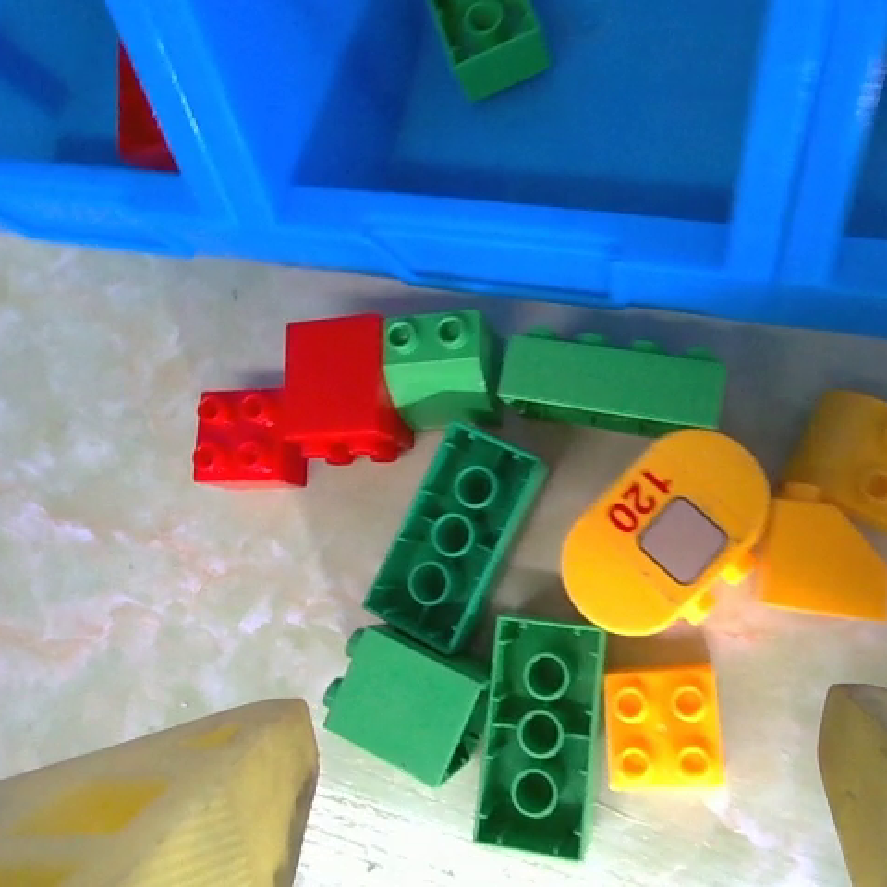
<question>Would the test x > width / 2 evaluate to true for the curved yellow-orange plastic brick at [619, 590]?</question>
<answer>yes</answer>
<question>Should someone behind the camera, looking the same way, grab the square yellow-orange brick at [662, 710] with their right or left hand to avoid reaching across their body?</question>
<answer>right</answer>
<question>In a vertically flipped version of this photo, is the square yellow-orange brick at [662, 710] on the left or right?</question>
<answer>right</answer>
